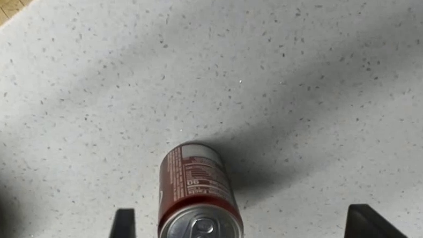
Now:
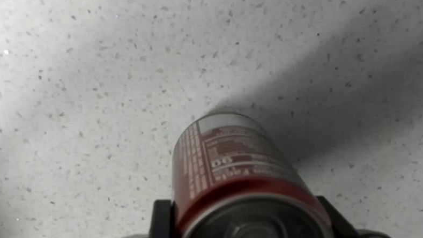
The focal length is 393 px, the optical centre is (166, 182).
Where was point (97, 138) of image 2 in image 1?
[116, 164]
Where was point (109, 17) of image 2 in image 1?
[141, 91]
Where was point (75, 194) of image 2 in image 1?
[91, 198]
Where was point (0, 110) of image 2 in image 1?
[52, 134]
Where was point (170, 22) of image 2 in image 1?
[181, 101]
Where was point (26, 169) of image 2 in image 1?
[60, 176]
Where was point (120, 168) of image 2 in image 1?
[127, 186]
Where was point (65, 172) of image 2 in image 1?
[88, 182]
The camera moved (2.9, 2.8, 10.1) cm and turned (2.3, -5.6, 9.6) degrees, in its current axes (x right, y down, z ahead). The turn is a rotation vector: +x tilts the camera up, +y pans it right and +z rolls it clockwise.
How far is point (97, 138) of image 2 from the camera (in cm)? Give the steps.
Match in image 1: (116, 164)
Lens distortion: small
Without the rotation = (116, 164) rotated by (-2.3, 5.6, -9.6) degrees = (154, 185)
Disparity in x = 154 − 97 = 57 px
Pixels from centre = 154 − 166 = -12 px
Depth = (focal length × move right − pixels from centre × move ahead) / disparity = (393 × 2.9 − (-12) × 10.1) / 57 = (1139.7 − (-121.2)) / 57 = 1260.9 / 57 = 22.1 cm
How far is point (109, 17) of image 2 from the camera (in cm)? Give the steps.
Match in image 1: (141, 91)
Lens distortion: small
Without the rotation = (141, 91) rotated by (-2.3, 5.6, -9.6) degrees = (166, 110)
Disparity in y = 110 − 17 = 93 px
Pixels from centre = 110 − 182 = -72 px
Depth = (focal length × move down − pixels from centre × move ahead) / disparity = (393 × 2.8 − (-72) × 10.1) / 93 = (1100.4 − (-727.2)) / 93 = 1827.6 / 93 = 19.7 cm
